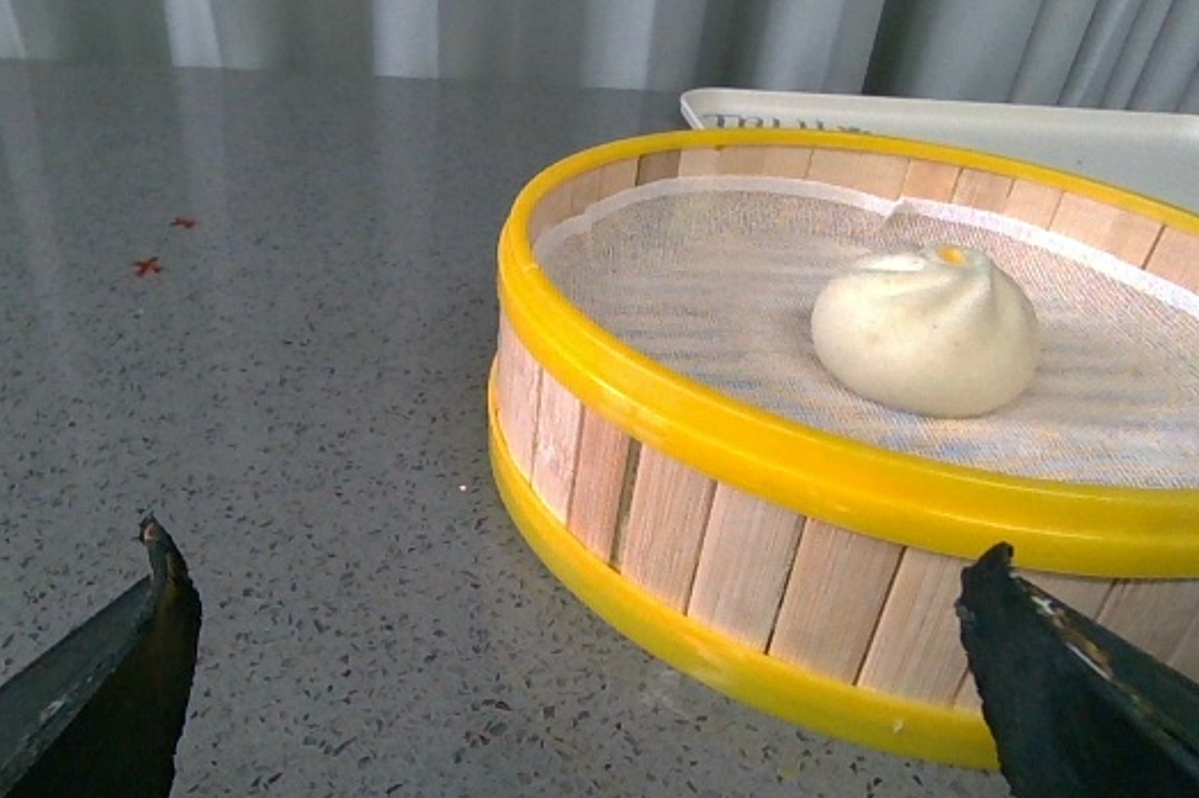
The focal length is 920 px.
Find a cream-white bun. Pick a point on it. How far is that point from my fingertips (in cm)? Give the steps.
Where the fingertips would meet: pixel (570, 594), depth ~ 10.2 cm
Cream-white bun: pixel (927, 331), depth ~ 23.7 cm
Forward = object depth - fingertip depth = 23.7 - 10.2 = 13.5 cm
Right of the fingertips ~ 10.5 cm
Down from the fingertips ~ -4.0 cm
Total distance = sqrt(forward**2 + right**2 + down**2) = sqrt(13.5**2 + 10.5**2 + (-4.0)**2) = 17.6 cm
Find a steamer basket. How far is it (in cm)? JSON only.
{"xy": [782, 558], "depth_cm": 17.6}
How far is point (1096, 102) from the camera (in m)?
0.68
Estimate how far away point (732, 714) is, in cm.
19.5
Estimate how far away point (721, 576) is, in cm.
18.7
